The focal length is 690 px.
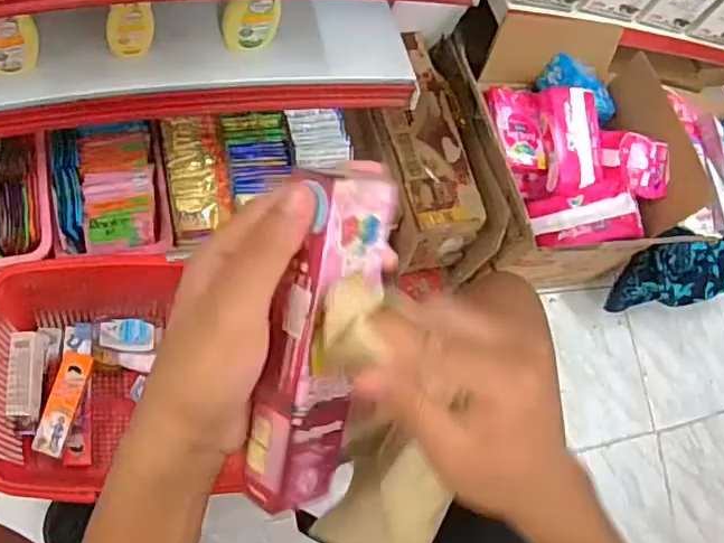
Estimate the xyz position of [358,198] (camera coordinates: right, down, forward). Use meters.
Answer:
(-0.001, -0.029, 0.277)

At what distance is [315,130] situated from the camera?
108.4 cm

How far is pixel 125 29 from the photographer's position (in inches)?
27.83

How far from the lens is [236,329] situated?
0.27m

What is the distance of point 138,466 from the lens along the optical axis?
0.28m

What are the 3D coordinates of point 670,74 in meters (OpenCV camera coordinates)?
(0.715, -0.464, 1.421)

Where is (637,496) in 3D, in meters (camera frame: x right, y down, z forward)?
(0.553, 0.417, 1.217)

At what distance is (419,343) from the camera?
0.917 feet

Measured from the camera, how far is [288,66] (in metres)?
0.81

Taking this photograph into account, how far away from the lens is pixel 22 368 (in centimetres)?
83.7

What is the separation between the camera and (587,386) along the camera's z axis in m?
1.26

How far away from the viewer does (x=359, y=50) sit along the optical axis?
0.87 m
